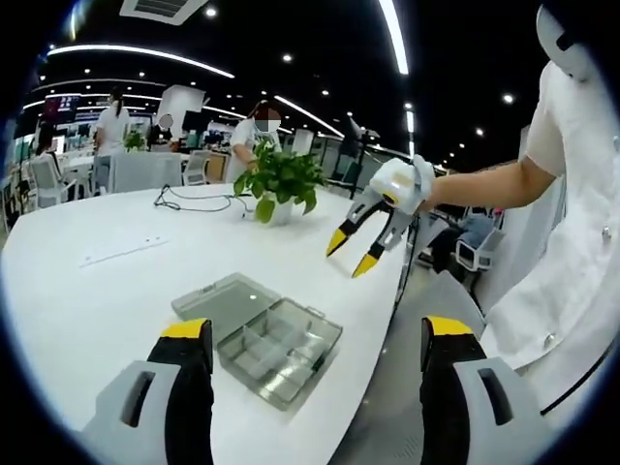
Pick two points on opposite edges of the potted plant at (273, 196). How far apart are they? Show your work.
Real span ~ 27.2 cm
Endpoints: (264, 223), (290, 153)
Apparent span = sqrt((290 - 264)**2 + (223 - 153)**2) = 75 px
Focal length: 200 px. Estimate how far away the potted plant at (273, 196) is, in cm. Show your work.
Distance from the camera = focal length * real span / apparent span = 200 * 27.2 / 75 = 72.5 cm
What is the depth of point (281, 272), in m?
0.48
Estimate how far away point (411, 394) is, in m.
0.19
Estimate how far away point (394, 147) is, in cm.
502.2
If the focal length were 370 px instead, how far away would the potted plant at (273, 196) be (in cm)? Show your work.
Distance from the camera = focal length * real span / apparent span = 370 * 27.2 / 75 = 134.2 cm
